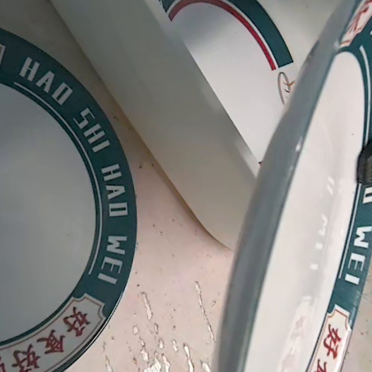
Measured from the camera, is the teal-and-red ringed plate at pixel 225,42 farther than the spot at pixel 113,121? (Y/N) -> Y
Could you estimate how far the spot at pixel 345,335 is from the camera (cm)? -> ~20.7cm
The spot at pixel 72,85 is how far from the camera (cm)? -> ~28.9cm
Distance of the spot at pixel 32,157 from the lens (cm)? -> ~27.3cm
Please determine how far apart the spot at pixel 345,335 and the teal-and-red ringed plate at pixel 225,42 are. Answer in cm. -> ~25.8cm
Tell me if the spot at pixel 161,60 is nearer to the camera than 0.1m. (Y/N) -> N
